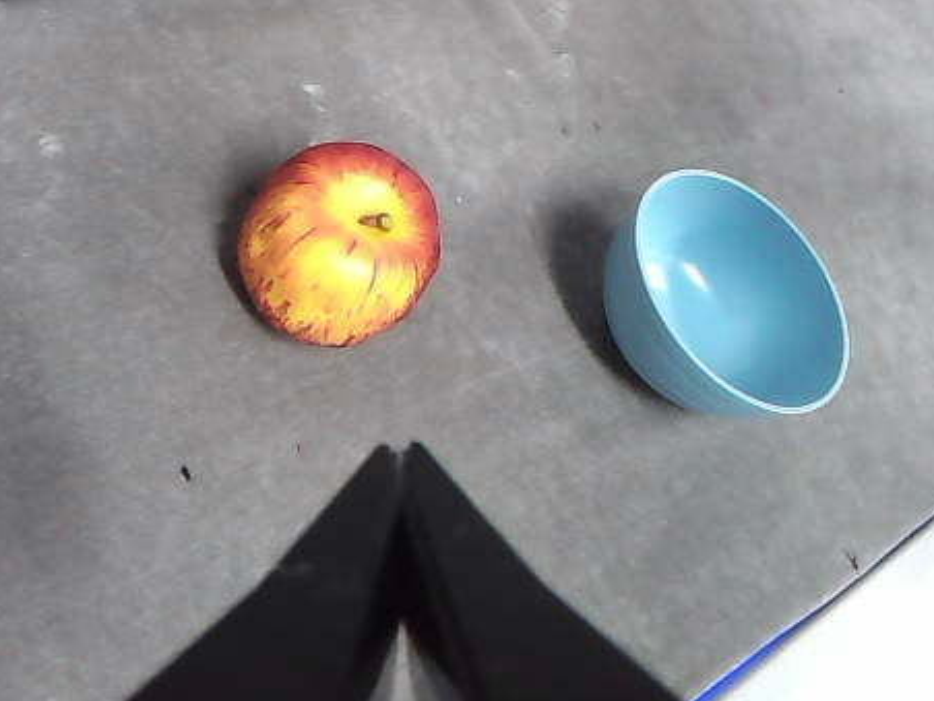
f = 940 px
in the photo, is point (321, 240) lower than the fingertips no
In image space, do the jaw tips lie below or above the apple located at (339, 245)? below
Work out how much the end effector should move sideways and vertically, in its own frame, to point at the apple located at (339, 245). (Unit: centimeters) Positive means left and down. (2.3, 4.5)
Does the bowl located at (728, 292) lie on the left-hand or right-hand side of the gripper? right
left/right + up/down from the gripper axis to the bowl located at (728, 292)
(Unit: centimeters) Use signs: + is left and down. (-16.5, 12.0)
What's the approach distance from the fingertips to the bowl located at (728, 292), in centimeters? 33.4
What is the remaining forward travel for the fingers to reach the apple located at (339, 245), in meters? 0.204
